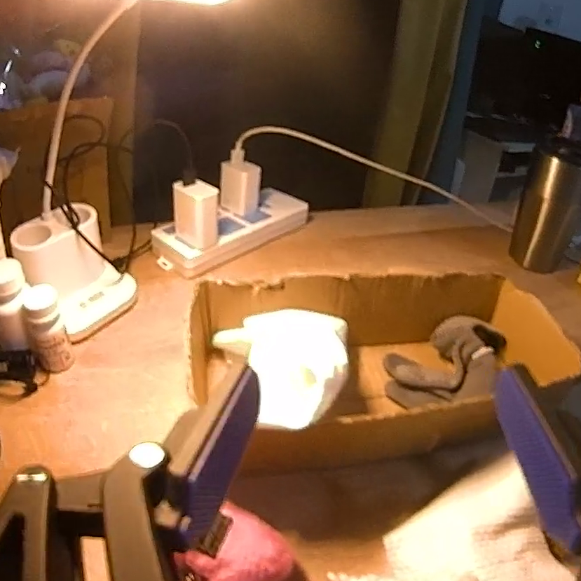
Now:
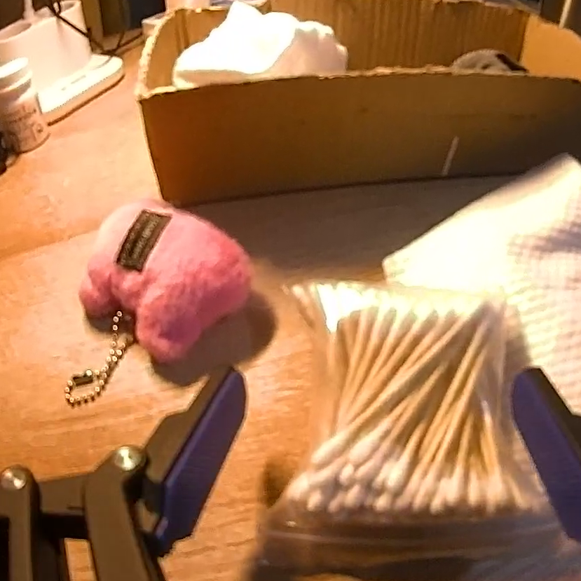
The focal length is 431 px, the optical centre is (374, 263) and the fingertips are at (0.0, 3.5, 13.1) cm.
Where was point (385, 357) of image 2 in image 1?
out of view
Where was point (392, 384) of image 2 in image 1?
out of view
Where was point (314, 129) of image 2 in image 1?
[332, 444]
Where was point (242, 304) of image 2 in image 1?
[288, 576]
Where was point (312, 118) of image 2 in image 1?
[331, 437]
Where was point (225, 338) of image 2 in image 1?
out of view
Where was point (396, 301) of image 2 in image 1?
out of view
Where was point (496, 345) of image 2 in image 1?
out of view
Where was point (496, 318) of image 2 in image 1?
out of view
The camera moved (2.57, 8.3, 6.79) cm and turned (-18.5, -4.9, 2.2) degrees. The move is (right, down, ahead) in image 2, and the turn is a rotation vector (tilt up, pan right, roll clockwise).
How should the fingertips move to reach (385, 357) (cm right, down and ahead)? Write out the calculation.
In image 1: out of view, so can't triangulate
Depth by eye ~ 12.0 cm
Right of the camera = (x - centre x) * depth / focal length = (385 - 374) * 12.0 / 431 = 0.3 cm
Down from the camera = (y - centre y) * depth / focal length = (357 - 263) * 12.0 / 431 = 2.6 cm
Offset = (right, down, depth) - fingertips = (0.3, 2.6, 12.0) - (0.0, 3.5, 13.1) = (0.3, -0.9, -1.1) cm
Would the fingertips close on that exact spot? maybe
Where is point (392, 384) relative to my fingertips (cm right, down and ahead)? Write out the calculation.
In image 1: out of view, so can't triangulate
Depth by eye ~ 11.4 cm
Right of the camera = (x - centre x) * depth / focal length = (392 - 374) * 11.4 / 431 = 0.5 cm
Down from the camera = (y - centre y) * depth / focal length = (384 - 263) * 11.4 / 431 = 3.2 cm
Offset = (right, down, depth) - fingertips = (0.5, 3.2, 11.4) - (0.0, 3.5, 13.1) = (0.5, -0.3, -1.7) cm
Would the fingertips close on that exact spot? yes
